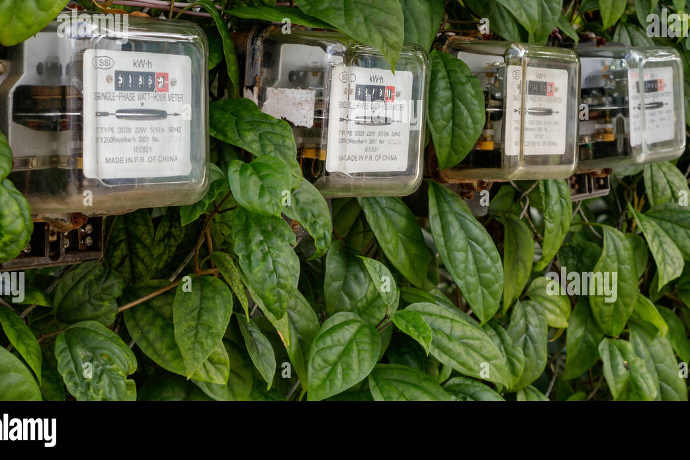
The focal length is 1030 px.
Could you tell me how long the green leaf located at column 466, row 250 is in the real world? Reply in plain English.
The actual length of the green leaf located at column 466, row 250 is close to 11 cm.
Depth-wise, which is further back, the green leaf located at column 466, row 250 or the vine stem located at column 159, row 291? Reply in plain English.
Given the green leaf located at column 466, row 250 and the vine stem located at column 159, row 291, the farther one from the lens is the green leaf.
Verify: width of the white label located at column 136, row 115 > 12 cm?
No
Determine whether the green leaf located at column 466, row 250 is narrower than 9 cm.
Yes
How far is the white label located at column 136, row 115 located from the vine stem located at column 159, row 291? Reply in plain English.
In the real scene, the white label located at column 136, row 115 and the vine stem located at column 159, row 291 are separated by 14 cm, point to point.
